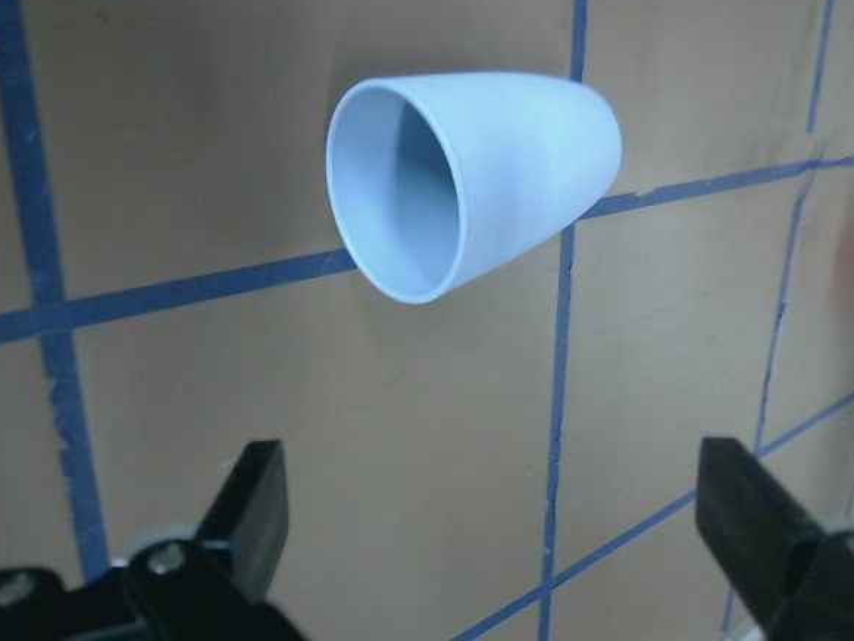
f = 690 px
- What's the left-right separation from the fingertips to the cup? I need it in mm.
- From here, 7 millimetres to the left.
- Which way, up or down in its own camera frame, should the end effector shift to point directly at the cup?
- Up, in the image.
